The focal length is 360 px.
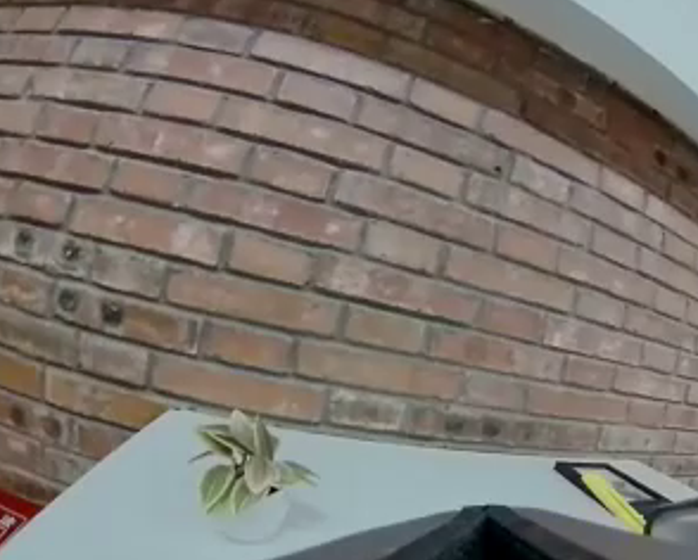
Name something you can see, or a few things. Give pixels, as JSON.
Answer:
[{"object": "knife", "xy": [618, 494]}]

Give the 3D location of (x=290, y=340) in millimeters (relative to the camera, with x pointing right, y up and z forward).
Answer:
(-78, -79, 487)

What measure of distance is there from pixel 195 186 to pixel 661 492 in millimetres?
796

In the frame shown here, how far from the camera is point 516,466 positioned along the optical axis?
17.23 inches

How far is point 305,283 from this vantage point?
0.492m

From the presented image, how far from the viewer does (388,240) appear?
0.498 m

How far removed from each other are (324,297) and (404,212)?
16.1 centimetres

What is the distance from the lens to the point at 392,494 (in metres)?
0.336

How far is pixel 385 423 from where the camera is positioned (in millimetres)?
484

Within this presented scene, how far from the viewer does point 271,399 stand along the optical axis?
1.579 feet

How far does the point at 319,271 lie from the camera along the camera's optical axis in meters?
0.493

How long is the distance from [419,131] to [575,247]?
0.315m

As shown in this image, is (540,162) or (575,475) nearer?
(575,475)

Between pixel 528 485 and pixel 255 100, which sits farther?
pixel 255 100

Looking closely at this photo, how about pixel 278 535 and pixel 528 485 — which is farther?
pixel 528 485

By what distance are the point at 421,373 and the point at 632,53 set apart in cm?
60.7

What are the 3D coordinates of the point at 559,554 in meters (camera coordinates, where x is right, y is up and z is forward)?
(0.045, -0.065, 0.059)

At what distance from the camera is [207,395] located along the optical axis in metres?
0.480
